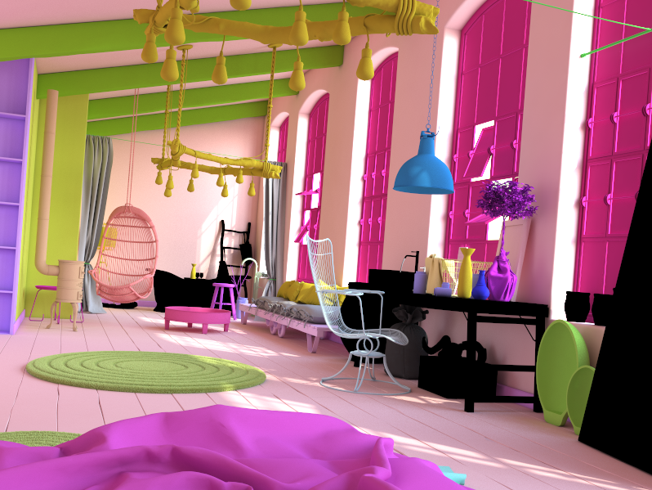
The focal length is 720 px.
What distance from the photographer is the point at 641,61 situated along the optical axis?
17.0ft

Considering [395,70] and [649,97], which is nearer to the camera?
[649,97]

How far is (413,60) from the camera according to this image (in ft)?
26.8

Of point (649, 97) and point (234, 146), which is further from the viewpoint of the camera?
point (234, 146)

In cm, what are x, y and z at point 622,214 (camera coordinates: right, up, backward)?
(211, 21, -519)

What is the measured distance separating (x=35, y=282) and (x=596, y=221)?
742cm

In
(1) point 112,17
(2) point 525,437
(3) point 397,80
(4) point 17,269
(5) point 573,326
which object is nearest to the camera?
(2) point 525,437

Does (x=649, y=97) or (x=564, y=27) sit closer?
(x=649, y=97)

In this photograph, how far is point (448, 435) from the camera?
4.39m

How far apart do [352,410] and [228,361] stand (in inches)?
74.0

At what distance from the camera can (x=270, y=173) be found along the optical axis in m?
9.43

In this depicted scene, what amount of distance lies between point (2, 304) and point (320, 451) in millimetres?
6574

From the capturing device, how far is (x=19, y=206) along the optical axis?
772cm

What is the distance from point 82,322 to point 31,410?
18.4ft

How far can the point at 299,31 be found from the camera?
3.74 m

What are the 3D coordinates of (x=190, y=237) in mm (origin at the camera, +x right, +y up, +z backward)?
(-2573, 138, -13769)

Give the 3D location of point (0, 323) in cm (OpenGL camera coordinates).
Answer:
(-356, -86, -786)

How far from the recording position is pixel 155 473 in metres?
1.81

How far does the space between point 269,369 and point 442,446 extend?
2.77 m

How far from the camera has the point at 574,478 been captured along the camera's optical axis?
3.61 metres

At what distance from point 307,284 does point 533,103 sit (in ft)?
14.9

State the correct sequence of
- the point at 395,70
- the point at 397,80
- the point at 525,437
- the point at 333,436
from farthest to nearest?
1. the point at 395,70
2. the point at 397,80
3. the point at 525,437
4. the point at 333,436

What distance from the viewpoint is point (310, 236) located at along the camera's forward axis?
38.4 feet
